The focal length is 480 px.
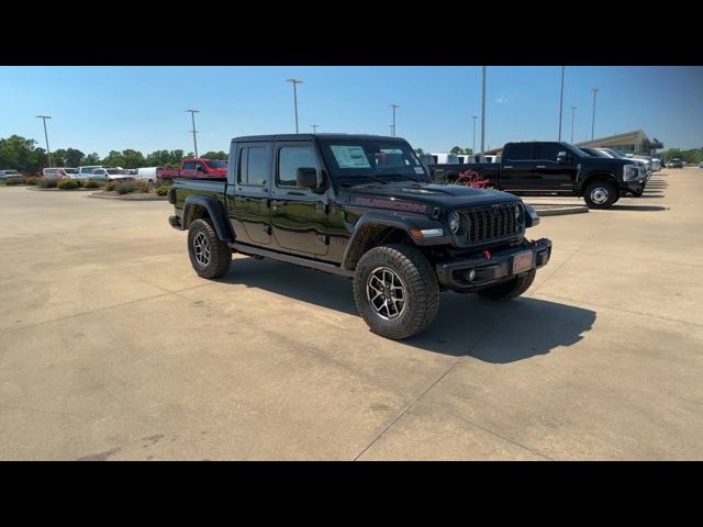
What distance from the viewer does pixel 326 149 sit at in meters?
4.87

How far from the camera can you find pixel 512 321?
15.0 feet

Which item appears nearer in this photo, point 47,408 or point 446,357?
point 47,408

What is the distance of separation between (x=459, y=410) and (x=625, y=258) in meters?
5.47

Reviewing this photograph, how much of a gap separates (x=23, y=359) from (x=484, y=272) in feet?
12.4

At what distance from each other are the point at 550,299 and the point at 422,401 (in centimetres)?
284

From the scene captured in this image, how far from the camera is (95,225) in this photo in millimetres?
12312

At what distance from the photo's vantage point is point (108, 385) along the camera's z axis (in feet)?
11.0

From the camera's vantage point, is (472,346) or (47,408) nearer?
(47,408)

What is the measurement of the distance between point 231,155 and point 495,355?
13.2ft

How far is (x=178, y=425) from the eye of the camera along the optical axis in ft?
9.20

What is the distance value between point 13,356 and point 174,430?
2106 mm

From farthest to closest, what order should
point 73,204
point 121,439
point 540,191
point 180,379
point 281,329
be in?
point 73,204
point 540,191
point 281,329
point 180,379
point 121,439

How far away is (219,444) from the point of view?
260 centimetres

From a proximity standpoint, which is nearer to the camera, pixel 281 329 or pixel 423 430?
pixel 423 430

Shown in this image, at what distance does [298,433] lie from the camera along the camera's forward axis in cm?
269

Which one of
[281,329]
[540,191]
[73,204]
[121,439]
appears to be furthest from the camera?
[73,204]

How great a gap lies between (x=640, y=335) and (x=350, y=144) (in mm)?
3292

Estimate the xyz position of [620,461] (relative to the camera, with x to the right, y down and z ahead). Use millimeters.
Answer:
(1358, 1002, 2408)

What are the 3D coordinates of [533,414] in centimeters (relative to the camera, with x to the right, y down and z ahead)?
(110, 92, 289)

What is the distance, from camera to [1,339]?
4277mm

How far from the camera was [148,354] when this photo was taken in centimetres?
389

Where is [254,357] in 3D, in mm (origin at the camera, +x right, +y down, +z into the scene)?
(-774, 748, 3795)
